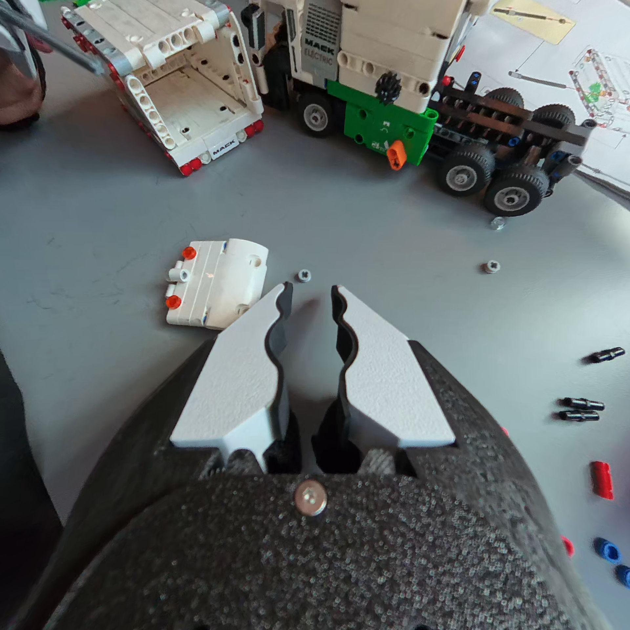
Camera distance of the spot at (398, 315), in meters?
0.158
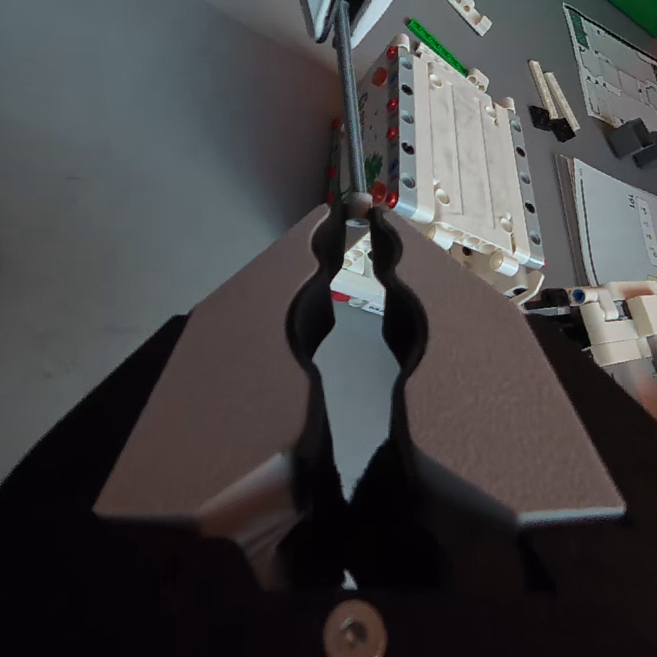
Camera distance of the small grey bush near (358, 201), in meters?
0.145
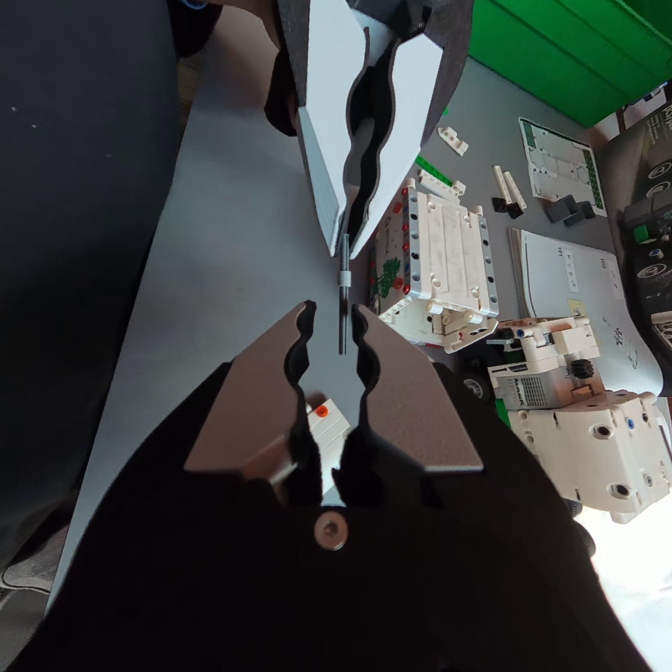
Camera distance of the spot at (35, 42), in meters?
0.101
